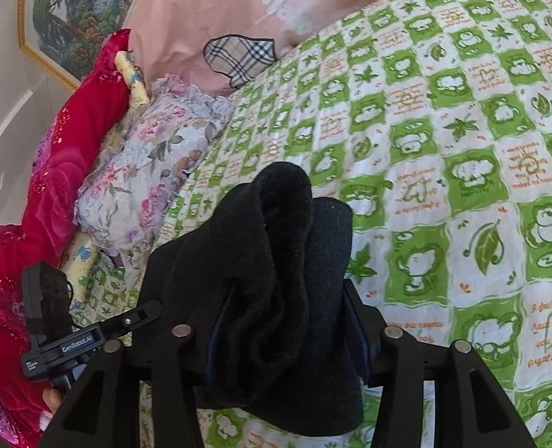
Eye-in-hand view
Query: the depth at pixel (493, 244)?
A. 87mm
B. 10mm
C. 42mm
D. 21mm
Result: A. 87mm
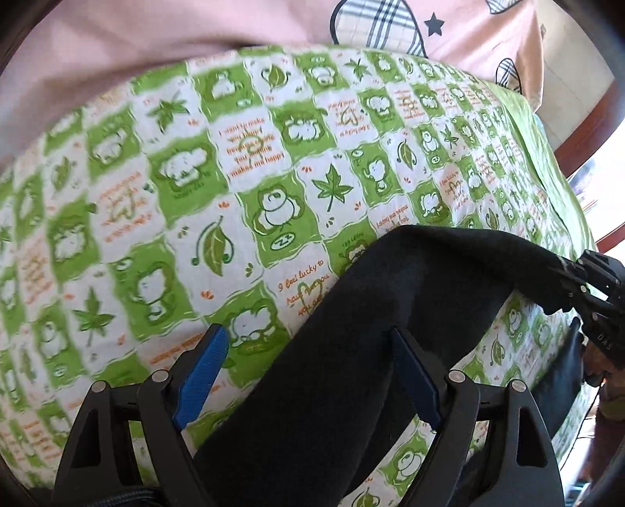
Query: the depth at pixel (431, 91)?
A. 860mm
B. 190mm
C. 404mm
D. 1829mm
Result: B. 190mm
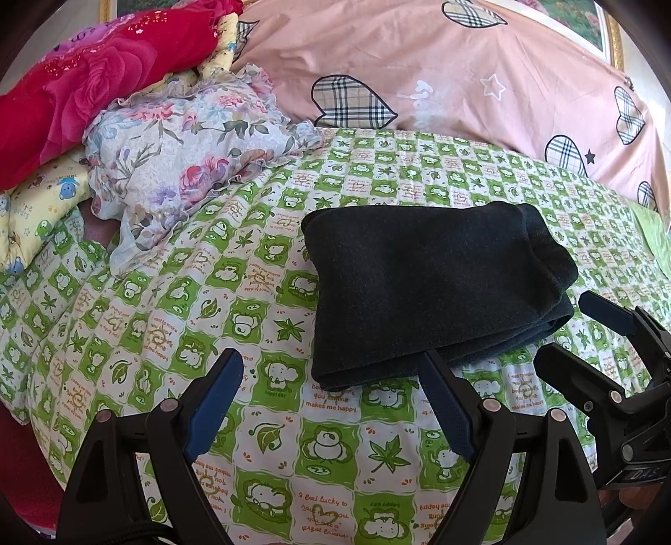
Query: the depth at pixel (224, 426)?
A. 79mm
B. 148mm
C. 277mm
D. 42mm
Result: B. 148mm
